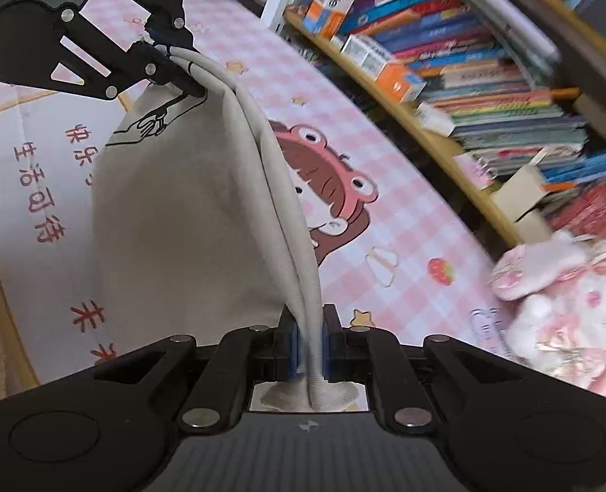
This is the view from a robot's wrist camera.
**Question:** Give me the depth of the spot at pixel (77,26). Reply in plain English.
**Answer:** Roughly 0.129 metres from the viewpoint.

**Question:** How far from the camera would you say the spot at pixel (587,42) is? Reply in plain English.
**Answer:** It's roughly 0.278 metres from the lens.

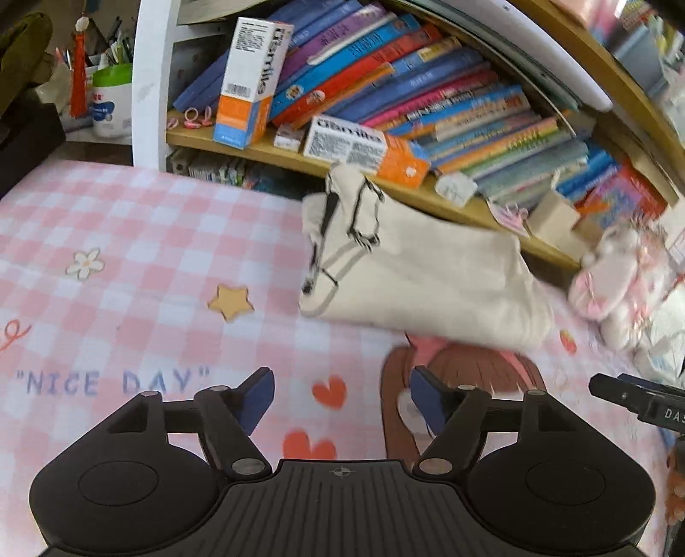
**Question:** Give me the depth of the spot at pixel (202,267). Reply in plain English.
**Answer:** Roughly 0.246 metres from the viewpoint.

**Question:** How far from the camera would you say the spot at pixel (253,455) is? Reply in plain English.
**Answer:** It's roughly 0.062 metres from the lens.

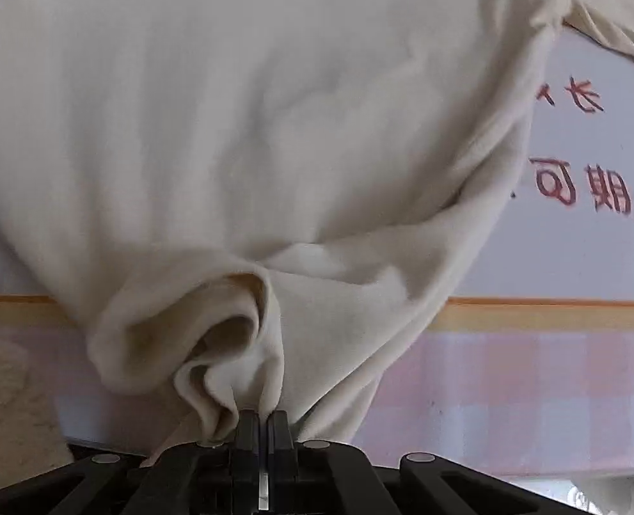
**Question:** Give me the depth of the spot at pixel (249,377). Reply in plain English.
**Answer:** Roughly 0.143 metres from the viewpoint.

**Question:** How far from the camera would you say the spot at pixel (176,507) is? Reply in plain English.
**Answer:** It's roughly 0.064 metres from the lens.

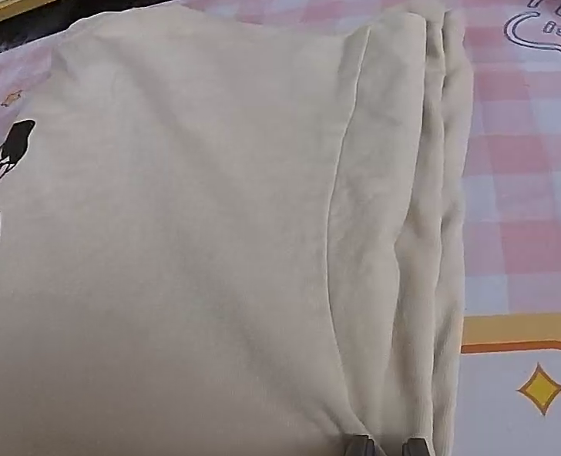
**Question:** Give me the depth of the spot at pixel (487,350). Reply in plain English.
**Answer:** Roughly 0.177 metres from the viewpoint.

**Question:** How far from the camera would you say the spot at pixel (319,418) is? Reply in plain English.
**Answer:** It's roughly 0.151 metres from the lens.

